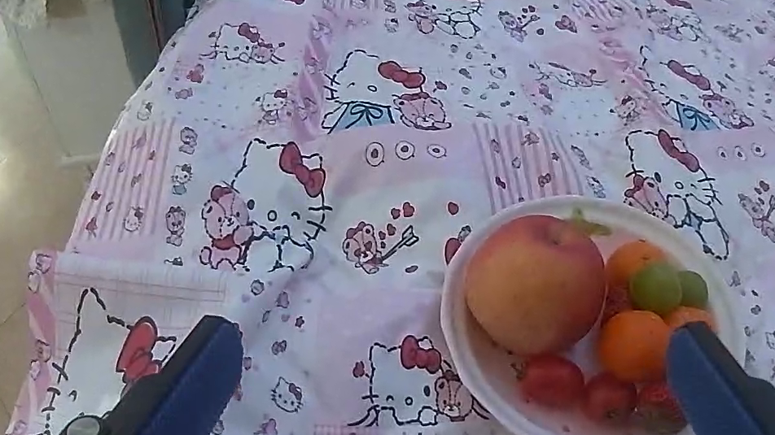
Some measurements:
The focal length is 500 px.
**Question:** Where is the large red-yellow apple vertically in the frame compared to the white plate @ 483,363, up or down?
**Answer:** up

**Question:** Does the large red-yellow apple come in wider than 0.2 m? (yes/no)
**Answer:** no

